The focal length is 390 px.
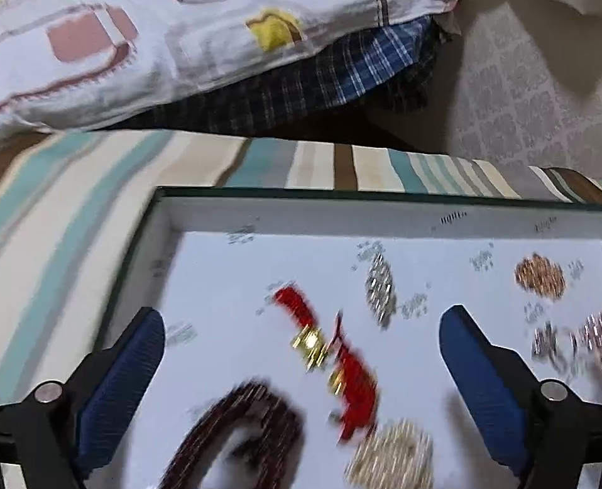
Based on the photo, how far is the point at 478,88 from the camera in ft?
2.51

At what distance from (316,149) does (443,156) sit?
11.9 centimetres

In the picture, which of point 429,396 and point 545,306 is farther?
point 545,306

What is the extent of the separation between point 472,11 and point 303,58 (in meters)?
0.44

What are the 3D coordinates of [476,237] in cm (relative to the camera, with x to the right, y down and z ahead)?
(11.1, -0.3, 22.9)

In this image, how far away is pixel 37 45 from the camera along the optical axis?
0.39 meters

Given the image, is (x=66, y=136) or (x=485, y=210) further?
(x=66, y=136)

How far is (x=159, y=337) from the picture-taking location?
0.10m

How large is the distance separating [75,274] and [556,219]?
30.8cm

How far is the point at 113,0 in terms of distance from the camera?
47.6cm

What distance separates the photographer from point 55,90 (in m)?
0.36

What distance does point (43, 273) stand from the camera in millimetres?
201

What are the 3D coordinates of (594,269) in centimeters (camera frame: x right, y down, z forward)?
(20.5, 2.3, 21.4)

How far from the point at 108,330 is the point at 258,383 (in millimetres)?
70

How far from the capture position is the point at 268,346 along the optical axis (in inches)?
7.23

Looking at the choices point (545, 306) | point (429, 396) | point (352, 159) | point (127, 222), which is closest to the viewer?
point (429, 396)

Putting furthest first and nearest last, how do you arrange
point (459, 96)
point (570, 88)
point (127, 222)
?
point (459, 96) → point (570, 88) → point (127, 222)

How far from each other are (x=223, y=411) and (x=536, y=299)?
0.18 metres

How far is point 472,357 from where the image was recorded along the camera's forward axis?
0.293 feet

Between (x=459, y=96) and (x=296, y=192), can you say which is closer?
(x=296, y=192)

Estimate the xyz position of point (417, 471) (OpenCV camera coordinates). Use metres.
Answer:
(0.045, 0.090, 0.129)

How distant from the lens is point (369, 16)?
0.58 m

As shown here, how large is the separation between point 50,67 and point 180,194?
0.35m
